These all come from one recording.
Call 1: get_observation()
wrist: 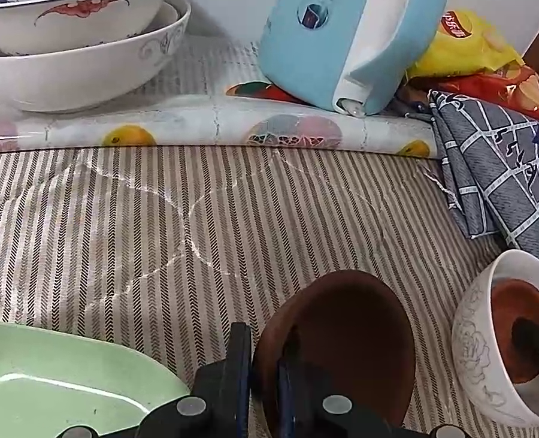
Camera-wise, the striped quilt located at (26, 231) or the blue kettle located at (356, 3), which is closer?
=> striped quilt
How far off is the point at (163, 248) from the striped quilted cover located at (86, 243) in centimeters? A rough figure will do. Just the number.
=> 5
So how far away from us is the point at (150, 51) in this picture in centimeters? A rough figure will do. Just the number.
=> 22
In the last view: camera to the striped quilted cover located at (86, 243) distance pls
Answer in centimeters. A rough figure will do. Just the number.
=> 20
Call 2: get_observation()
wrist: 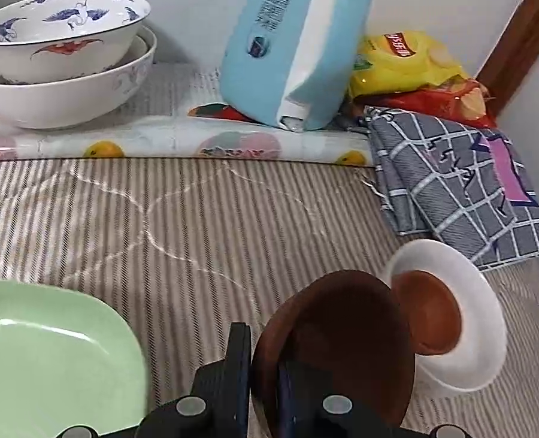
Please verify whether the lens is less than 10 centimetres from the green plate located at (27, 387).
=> No
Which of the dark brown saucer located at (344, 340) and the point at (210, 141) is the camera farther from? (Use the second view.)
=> point at (210, 141)
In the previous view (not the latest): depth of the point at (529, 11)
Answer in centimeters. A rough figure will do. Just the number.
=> 42
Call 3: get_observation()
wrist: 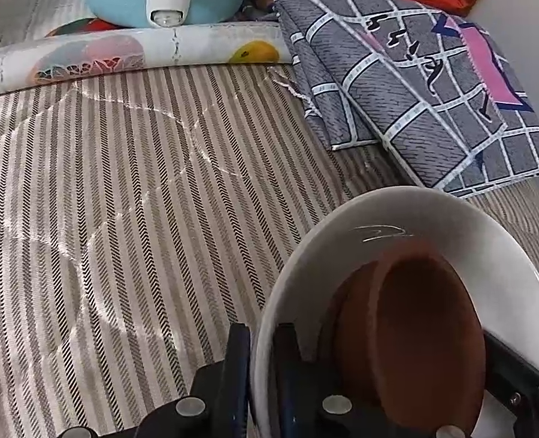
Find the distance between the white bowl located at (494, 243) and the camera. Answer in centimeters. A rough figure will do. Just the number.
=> 13
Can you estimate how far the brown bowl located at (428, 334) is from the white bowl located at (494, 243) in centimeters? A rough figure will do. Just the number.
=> 5
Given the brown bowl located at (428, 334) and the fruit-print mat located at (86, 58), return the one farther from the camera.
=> fruit-print mat
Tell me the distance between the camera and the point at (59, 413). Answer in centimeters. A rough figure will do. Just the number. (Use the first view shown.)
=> 13
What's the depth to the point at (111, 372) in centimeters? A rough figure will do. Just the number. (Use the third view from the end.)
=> 13
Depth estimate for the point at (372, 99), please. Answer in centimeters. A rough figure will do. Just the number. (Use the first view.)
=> 32
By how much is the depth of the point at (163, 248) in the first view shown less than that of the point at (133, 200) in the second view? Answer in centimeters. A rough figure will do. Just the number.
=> 8
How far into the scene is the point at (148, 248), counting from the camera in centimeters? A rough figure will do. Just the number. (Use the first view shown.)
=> 21
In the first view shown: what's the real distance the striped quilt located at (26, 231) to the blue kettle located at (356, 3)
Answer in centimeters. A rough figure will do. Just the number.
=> 29
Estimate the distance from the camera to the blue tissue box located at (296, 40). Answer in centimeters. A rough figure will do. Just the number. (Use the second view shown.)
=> 31
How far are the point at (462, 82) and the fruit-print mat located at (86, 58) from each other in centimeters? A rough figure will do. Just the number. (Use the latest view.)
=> 30
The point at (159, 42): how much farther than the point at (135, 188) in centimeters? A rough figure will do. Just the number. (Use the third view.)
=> 3
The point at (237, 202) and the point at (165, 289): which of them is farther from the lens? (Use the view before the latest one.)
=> point at (237, 202)
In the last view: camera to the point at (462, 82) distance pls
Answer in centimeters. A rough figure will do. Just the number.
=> 28
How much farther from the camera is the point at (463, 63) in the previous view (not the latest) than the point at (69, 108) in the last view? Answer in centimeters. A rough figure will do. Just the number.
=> 36
